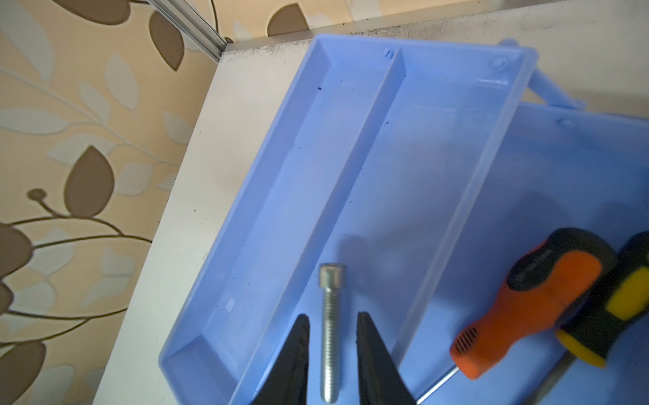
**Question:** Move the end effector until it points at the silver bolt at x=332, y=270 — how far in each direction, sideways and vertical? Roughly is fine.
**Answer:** right by 0.00m, up by 0.01m

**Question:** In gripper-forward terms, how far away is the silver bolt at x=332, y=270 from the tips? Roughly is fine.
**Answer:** 0.02m

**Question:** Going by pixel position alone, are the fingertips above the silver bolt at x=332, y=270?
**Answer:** no

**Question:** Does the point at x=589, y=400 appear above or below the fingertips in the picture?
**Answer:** below

